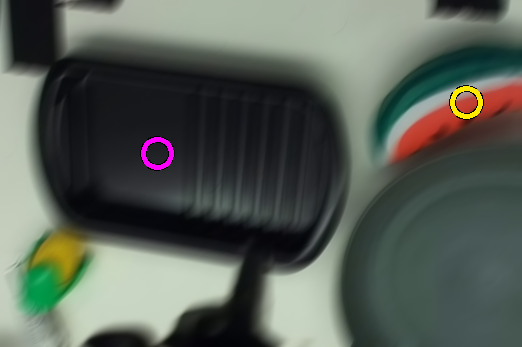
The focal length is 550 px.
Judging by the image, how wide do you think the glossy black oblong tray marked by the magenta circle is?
Somewhere near 15.2cm.
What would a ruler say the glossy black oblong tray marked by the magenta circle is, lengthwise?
around 25.8cm
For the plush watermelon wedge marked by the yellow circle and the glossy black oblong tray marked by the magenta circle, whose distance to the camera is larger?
The glossy black oblong tray is further away.
